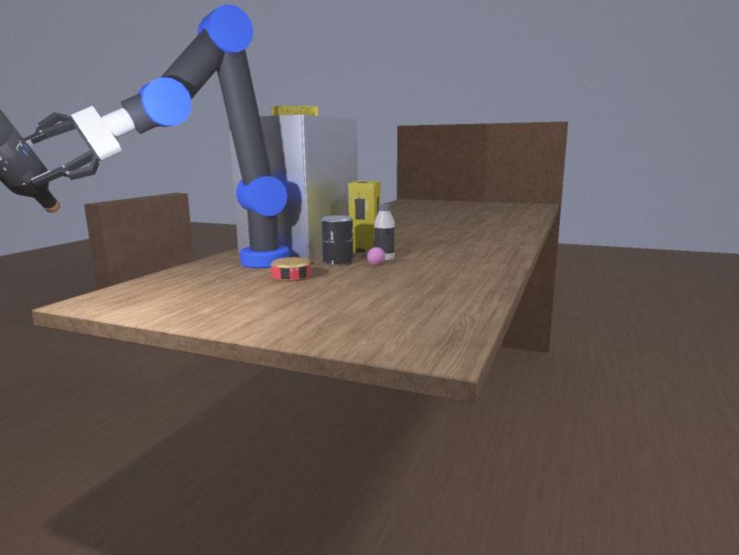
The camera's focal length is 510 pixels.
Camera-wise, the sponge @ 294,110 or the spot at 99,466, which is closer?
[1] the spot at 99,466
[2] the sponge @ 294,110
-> [2] the sponge @ 294,110
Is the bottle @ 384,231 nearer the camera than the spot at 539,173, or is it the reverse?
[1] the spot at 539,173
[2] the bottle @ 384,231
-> [2] the bottle @ 384,231
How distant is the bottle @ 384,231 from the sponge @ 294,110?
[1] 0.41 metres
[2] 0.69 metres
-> [1] 0.41 metres
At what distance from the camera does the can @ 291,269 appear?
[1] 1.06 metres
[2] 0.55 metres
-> [1] 1.06 metres
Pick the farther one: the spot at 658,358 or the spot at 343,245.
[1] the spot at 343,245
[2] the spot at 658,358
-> [2] the spot at 658,358
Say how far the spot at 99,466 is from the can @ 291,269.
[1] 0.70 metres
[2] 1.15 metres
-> [2] 1.15 metres
